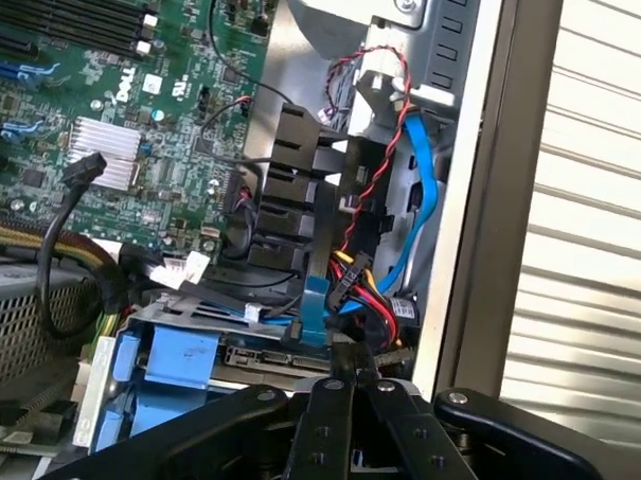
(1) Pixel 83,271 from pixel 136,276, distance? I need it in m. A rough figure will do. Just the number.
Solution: 0.07
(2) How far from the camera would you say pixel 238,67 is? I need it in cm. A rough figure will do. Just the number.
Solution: 32
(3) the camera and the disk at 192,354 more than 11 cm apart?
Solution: Yes
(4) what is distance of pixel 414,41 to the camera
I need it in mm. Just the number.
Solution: 263
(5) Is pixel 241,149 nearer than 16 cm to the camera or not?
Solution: No
